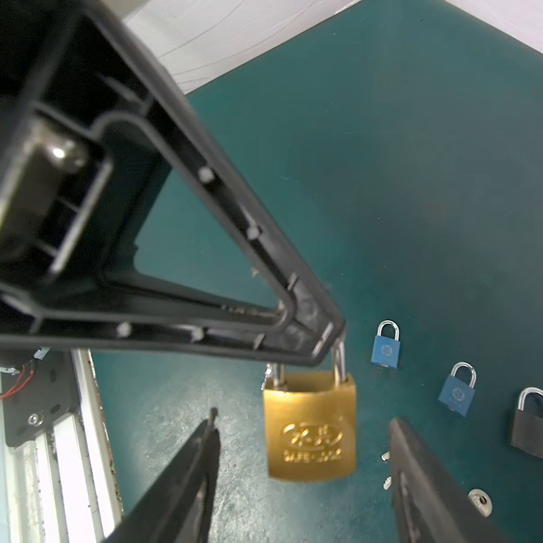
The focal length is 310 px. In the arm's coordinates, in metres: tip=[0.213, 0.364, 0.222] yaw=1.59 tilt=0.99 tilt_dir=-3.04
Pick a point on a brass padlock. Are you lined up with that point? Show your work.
Brass padlock: at (310, 400)
Going straight down, the gripper lands at: (301, 436)
Error right in the image ≈ 0.005 m
Error up in the image ≈ 0.007 m
Image right, in the arm's axes = (cos(yaw), sin(yaw)) = (cos(1.59), sin(1.59)) = (-0.019, 1.000)
Image up, in the arm's axes = (-sin(yaw), cos(yaw)) = (-1.000, -0.019)
Move = error right * image right + error up * image up = 0.005 * (-0.019, 1.000) + 0.007 * (-1.000, -0.019) = (-0.007, 0.005) m
Goal = tip + move = (0.213, 0.364) + (-0.007, 0.005) = (0.206, 0.369) m
Length of the move = sqrt((-0.007)^2 + 0.005^2) = 0.009 m
Lined up (within 0.02 m)? 0.009 < 0.02, so yes
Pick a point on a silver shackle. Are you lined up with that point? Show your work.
Silver shackle: at (528, 391)
Going straight down, the gripper lands at: (301, 436)
Error right in the image ≈ 0.173 m
Error up in the image ≈ 0.035 m
Image right, in the arm's axes = (cos(yaw), sin(yaw)) = (cos(1.59), sin(1.59)) = (-0.019, 1.000)
Image up, in the arm's axes = (-sin(yaw), cos(yaw)) = (-1.000, -0.019)
Move = error right * image right + error up * image up = 0.173 * (-0.019, 1.000) + 0.035 * (-1.000, -0.019) = (-0.038, 0.172) m
Goal = tip + move = (0.213, 0.364) + (-0.038, 0.172) = (0.175, 0.536) m
Length of the move = sqrt((-0.038)^2 + 0.172^2) = 0.176 m
Lined up (within 0.02 m)? 0.176 >= 0.02, so no
